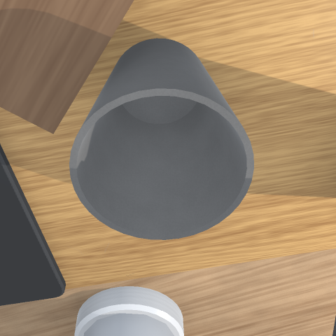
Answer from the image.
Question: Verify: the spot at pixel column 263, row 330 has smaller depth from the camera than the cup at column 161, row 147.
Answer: No

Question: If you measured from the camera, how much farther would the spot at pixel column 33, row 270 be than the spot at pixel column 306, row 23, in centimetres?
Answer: 9.1

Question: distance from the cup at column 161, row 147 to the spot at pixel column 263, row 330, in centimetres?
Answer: 22.7

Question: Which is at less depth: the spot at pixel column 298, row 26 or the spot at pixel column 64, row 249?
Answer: spot at pixel column 298, row 26

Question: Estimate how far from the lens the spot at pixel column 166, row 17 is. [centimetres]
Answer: 24.5

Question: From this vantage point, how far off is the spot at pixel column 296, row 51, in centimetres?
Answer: 25.9

